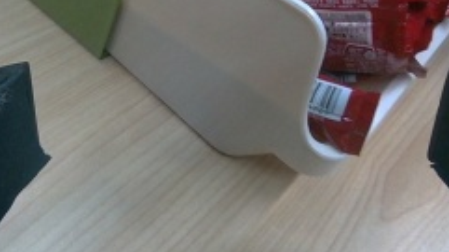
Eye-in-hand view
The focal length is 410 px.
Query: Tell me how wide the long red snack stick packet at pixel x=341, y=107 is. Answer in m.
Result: 0.020 m
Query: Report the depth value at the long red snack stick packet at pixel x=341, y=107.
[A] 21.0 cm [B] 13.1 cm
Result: [B] 13.1 cm
